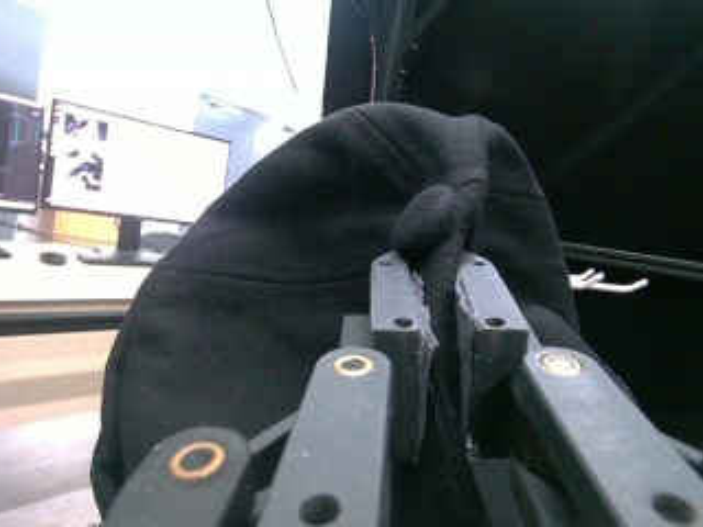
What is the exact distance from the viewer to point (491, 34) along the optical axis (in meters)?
1.381

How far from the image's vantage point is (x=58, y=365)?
1.359 meters

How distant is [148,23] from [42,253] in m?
1.839

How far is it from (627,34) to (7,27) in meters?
2.488

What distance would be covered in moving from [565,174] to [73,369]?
4.833 ft

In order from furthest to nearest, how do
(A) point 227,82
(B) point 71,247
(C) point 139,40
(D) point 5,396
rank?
1. (A) point 227,82
2. (C) point 139,40
3. (B) point 71,247
4. (D) point 5,396

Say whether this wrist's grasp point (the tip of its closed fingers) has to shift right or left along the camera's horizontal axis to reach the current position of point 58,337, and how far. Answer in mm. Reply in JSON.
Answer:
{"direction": "left", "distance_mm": 819}

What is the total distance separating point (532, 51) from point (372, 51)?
518mm

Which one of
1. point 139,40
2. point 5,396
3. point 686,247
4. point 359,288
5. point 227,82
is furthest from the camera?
point 227,82

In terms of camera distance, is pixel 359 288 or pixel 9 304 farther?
pixel 9 304

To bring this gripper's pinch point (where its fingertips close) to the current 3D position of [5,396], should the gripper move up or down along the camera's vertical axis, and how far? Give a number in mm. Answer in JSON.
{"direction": "down", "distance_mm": 340}

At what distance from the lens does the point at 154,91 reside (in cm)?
283.6

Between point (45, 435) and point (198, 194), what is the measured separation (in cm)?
106.9

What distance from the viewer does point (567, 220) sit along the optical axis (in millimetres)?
1251

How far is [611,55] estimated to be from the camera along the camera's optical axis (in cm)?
116.4

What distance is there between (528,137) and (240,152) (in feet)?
7.863

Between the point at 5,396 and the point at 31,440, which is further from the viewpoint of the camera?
the point at 31,440

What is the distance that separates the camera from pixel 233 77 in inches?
126.33

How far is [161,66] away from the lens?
9.317 ft

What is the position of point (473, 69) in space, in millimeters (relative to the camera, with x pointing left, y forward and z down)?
(-370, 1420, -589)

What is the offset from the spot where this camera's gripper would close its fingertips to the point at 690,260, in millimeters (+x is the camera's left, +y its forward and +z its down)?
(-779, 952, -15)

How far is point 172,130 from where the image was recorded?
182.6 cm

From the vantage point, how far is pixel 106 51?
2606 millimetres

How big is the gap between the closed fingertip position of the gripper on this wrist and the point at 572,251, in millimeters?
1263

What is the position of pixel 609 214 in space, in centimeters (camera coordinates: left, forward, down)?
(-66.2, 118.1, -12.7)

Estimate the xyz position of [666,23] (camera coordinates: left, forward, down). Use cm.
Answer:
(-74.8, 108.1, -57.1)
